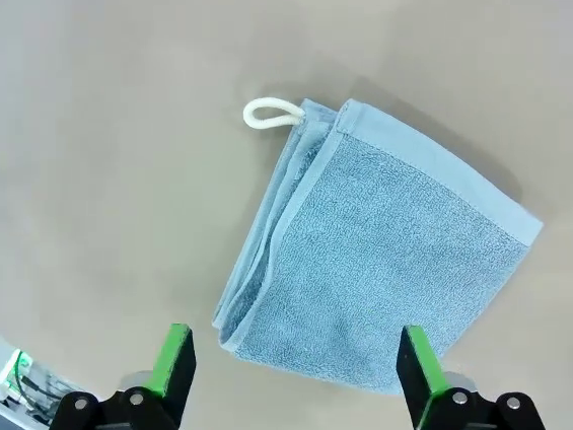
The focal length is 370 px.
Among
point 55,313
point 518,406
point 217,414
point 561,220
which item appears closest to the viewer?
point 518,406

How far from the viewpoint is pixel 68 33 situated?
0.599 feet

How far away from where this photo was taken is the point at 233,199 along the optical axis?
22.3 cm

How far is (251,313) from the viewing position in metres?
0.225

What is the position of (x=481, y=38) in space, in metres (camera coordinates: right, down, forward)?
(0.111, -0.103, 0.174)

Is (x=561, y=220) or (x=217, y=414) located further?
(x=217, y=414)

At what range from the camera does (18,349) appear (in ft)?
0.994

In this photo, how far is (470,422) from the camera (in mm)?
73

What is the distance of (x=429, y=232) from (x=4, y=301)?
14.72 inches

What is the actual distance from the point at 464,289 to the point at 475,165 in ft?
0.261

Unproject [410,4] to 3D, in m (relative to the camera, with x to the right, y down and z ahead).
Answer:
(0.067, -0.116, 0.171)

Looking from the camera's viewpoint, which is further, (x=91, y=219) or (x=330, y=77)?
(x=91, y=219)

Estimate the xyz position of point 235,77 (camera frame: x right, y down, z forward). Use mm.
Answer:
(-28, -76, 193)

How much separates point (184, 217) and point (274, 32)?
12.5 cm

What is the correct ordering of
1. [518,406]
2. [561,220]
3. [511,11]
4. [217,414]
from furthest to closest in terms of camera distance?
[217,414]
[561,220]
[511,11]
[518,406]

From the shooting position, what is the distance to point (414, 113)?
196 mm

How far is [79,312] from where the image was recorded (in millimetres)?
271

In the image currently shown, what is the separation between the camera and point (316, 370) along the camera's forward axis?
0.243 m

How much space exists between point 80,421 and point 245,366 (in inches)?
8.69

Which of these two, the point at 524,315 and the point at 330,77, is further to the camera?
the point at 524,315

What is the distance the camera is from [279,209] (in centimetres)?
20.8

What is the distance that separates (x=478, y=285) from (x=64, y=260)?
30.0 cm
